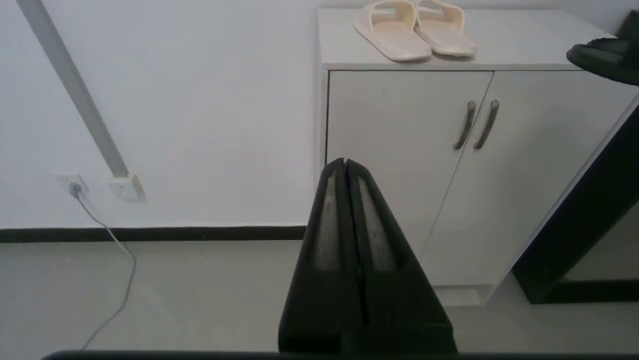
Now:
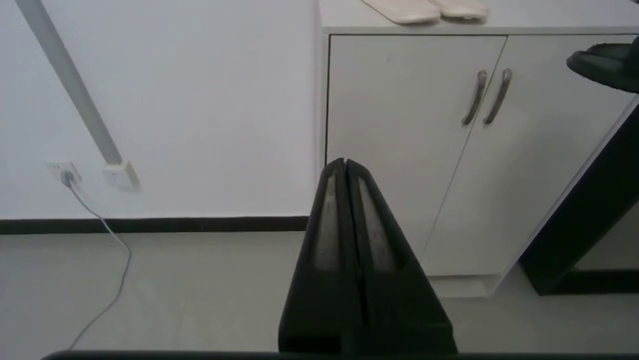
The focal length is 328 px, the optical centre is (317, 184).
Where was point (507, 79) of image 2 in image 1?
[495, 108]
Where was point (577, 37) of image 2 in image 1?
[559, 72]
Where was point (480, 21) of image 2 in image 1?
[469, 58]
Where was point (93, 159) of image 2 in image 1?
[100, 172]
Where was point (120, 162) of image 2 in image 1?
[126, 175]
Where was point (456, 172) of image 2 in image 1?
[449, 191]
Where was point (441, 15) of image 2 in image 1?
[433, 53]
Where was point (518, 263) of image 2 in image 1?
[512, 272]
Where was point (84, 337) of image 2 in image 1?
[92, 344]
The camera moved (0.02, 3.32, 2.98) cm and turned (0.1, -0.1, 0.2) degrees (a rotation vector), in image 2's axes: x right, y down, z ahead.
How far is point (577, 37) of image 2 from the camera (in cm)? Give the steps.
Same point in image 1: (559, 72)
Lens distortion: small
Corrected for the turn = (559, 72) rotated by (-0.1, 0.1, -0.2) degrees = (559, 72)
Disparity in y = 72 - 37 = 35 px
Pixels from centre = 72 - 184 = -112 px
Depth = (focal length * move down - pixels from centre * move ahead) / disparity = (328 * 3.32 - (-112) * 2.98) / 35 = (1088.96 - (-333.76)) / 35 = 1422.72 / 35 = 40.6 cm
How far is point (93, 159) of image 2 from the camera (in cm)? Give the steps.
Same point in image 1: (100, 172)
Lens distortion: small
Corrected for the turn = (100, 172) rotated by (-0.1, 0.1, -0.2) degrees = (101, 173)
Disparity in y = 173 - 159 = 14 px
Pixels from centre = 173 - 184 = -11 px
Depth = (focal length * move down - pixels from centre * move ahead) / disparity = (328 * 3.32 - (-11) * 2.98) / 14 = (1088.96 - (-32.78)) / 14 = 1121.74 / 14 = 80.1 cm
